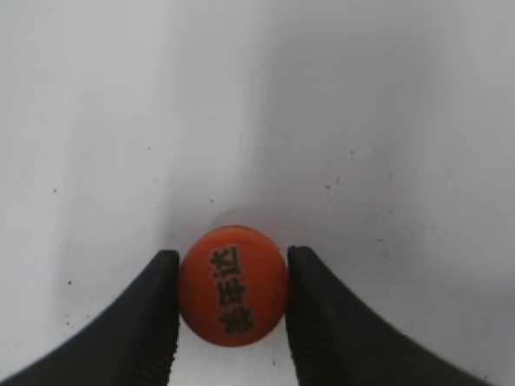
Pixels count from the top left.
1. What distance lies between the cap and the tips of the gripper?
2 centimeters
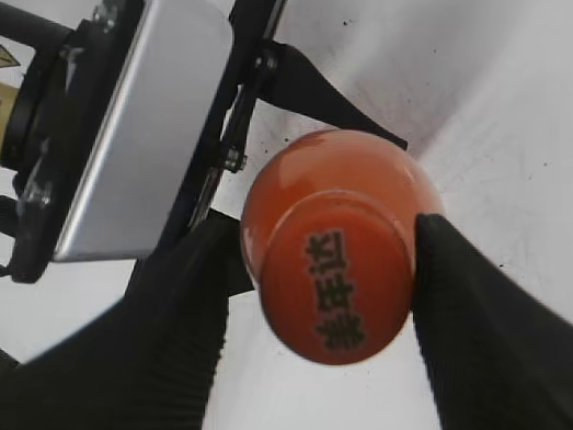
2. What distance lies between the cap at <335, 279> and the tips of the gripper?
2 centimeters
